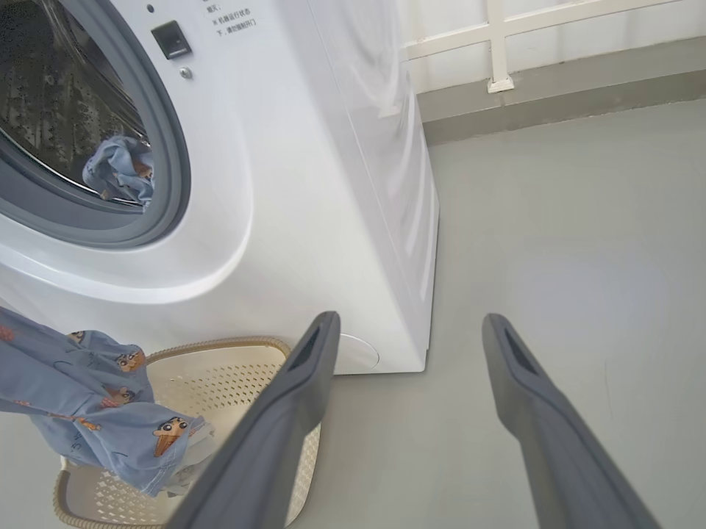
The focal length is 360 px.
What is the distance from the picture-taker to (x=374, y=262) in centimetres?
34.8

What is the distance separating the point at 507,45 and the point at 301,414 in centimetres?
117.3

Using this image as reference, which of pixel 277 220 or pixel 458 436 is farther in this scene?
pixel 458 436

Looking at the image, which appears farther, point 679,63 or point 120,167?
point 679,63

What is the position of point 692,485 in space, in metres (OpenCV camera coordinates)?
(0.315, 0.207, 0.296)

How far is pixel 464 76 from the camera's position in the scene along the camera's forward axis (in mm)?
963

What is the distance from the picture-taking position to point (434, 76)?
985 mm

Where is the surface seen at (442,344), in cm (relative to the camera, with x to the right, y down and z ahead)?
(12.8, 11.5, 51.4)

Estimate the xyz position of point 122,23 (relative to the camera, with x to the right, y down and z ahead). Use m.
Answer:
(-0.159, -0.167, 0.267)

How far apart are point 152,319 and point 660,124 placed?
3.279ft

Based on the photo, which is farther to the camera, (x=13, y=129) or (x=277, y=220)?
(x=13, y=129)

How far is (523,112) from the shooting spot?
83.8 centimetres

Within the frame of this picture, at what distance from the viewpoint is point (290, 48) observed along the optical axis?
23.8 cm

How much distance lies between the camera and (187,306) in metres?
0.467

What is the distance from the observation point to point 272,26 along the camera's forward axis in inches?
9.10

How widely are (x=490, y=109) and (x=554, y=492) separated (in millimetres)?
945

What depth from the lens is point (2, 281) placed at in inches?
20.39

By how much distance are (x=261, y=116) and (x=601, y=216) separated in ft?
1.880

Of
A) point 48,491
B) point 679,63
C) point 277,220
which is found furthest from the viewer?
point 679,63

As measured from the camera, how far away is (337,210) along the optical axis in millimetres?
314

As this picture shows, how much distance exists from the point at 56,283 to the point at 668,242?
32.94 inches

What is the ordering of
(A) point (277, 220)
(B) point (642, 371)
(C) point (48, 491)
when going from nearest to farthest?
(A) point (277, 220)
(B) point (642, 371)
(C) point (48, 491)

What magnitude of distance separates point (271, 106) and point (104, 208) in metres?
0.322
